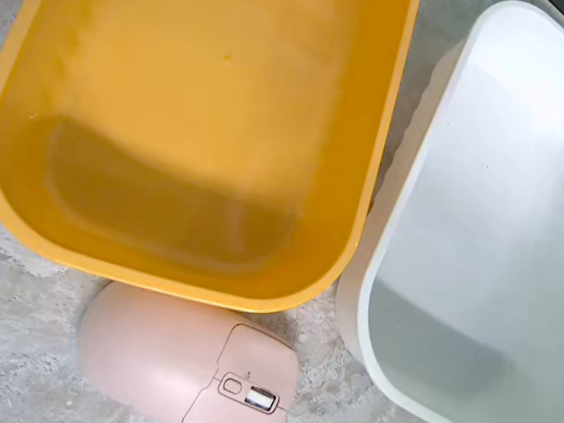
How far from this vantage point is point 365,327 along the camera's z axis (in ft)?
0.84

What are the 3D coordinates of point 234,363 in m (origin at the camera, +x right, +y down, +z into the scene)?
(-0.020, 0.069, 0.270)

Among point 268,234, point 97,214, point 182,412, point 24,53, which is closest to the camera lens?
point 24,53

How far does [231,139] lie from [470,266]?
7.13 inches

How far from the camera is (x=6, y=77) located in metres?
0.22

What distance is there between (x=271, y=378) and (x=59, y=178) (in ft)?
0.46

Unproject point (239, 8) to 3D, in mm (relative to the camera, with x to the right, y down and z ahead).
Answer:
(-23, -113, 312)

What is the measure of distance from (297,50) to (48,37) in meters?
0.13

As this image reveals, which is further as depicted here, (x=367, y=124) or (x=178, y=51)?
(x=178, y=51)

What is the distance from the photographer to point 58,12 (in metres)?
0.25

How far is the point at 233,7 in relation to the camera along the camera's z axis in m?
0.31

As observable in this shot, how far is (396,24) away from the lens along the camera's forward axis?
28.3 cm

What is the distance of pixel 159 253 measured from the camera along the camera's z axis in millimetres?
294

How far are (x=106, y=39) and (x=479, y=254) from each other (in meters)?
0.26

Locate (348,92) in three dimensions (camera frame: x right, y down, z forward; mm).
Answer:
(43, -70, 317)

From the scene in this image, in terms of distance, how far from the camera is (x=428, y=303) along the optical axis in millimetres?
337

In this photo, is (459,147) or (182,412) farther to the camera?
(459,147)

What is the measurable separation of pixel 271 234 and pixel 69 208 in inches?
3.99

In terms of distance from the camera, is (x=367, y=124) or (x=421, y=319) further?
(x=421, y=319)

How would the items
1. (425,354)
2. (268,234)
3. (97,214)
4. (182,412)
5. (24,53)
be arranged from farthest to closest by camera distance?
(425,354)
(268,234)
(97,214)
(182,412)
(24,53)

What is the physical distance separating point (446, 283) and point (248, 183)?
0.15 m

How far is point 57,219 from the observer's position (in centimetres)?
27.2

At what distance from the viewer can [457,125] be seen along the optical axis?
35.1 cm
